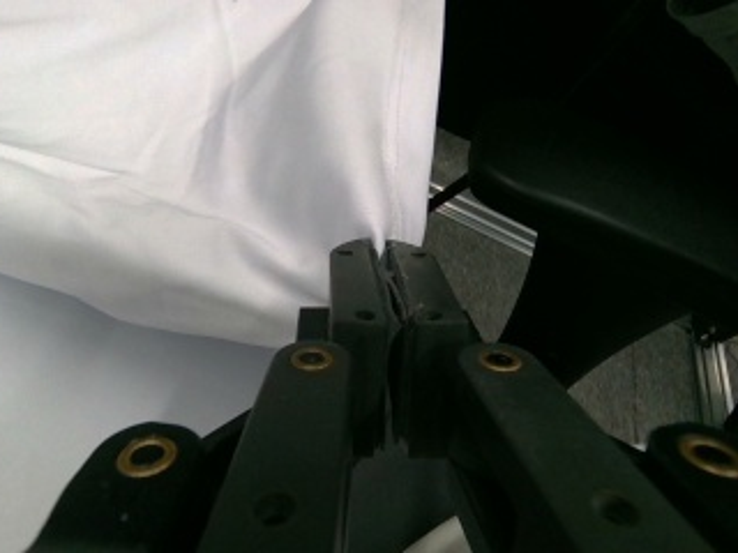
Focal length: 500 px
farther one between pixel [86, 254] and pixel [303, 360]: pixel [86, 254]
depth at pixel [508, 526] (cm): 6.7
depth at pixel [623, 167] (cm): 25.6
